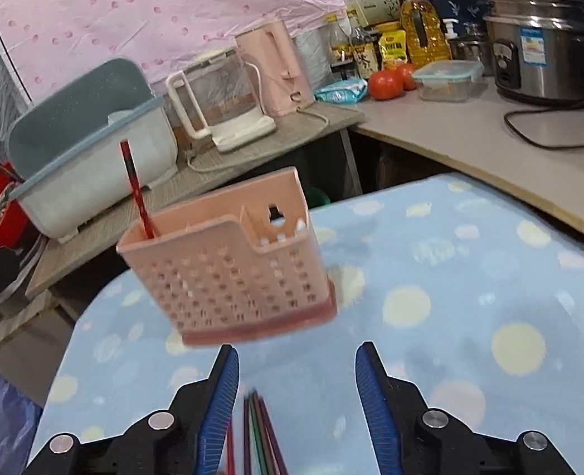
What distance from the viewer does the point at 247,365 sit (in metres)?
0.33

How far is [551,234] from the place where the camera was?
1.095 feet

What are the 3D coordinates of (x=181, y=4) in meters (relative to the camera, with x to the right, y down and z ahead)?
(-0.299, -0.640, 0.752)

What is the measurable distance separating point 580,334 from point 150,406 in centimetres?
43.6

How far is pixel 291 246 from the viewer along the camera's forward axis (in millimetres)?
298

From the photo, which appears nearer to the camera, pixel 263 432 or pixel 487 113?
pixel 263 432

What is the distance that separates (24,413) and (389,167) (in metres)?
1.27

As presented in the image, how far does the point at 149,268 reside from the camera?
0.32 metres

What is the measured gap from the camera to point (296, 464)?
0.23 metres

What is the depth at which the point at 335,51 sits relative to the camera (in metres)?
0.98

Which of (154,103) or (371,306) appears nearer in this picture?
(371,306)

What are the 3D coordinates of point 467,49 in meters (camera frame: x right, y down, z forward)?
(0.477, -0.532, 0.765)

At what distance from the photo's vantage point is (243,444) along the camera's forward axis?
25.5cm

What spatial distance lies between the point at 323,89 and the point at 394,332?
2.548 ft

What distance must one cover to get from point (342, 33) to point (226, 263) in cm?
97.4

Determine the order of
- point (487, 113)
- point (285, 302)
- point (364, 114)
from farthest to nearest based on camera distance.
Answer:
point (364, 114) > point (487, 113) > point (285, 302)

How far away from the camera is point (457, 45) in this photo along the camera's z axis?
0.79 meters

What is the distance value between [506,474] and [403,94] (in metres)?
0.89

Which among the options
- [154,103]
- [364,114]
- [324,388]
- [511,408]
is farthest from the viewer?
[364,114]

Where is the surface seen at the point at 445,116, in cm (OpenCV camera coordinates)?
(30.4, -24.8, 61.6)

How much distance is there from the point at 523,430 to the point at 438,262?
0.21 meters

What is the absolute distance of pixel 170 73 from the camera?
83.2cm
